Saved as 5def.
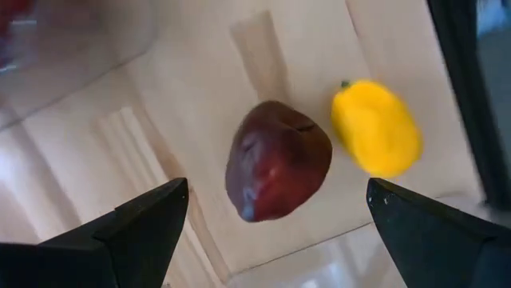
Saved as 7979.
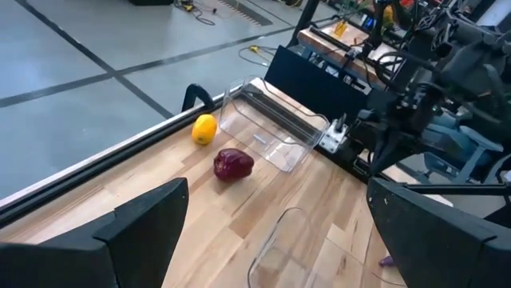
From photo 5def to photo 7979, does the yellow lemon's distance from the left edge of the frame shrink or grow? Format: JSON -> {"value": "shrink"}
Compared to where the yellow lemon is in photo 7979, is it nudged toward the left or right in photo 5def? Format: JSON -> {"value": "right"}
